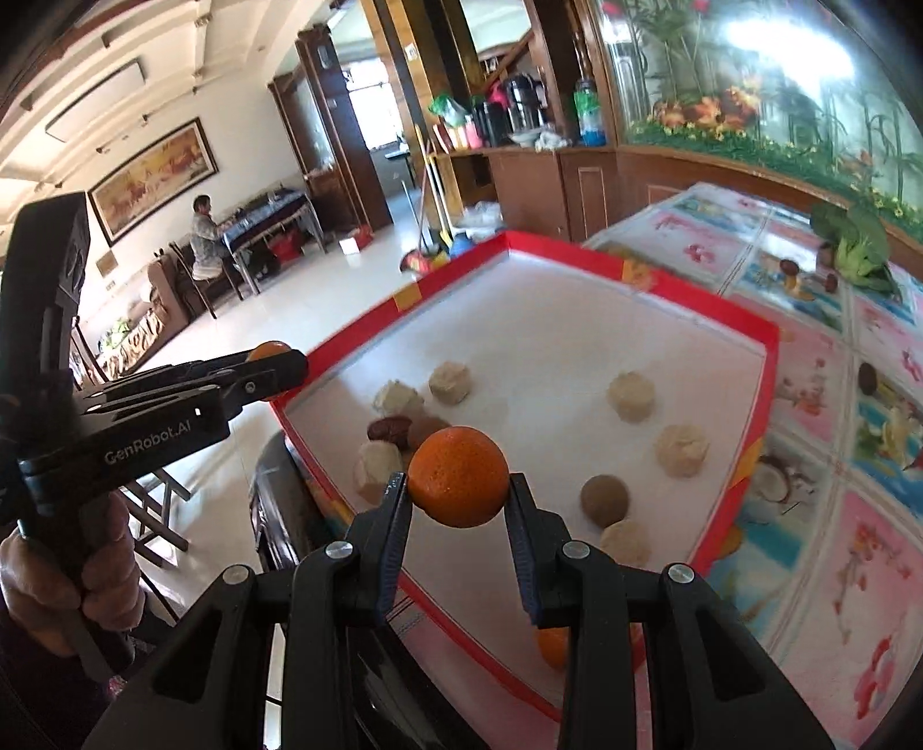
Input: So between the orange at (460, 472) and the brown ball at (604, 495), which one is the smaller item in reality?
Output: the brown ball
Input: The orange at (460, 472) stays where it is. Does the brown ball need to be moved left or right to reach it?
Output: left
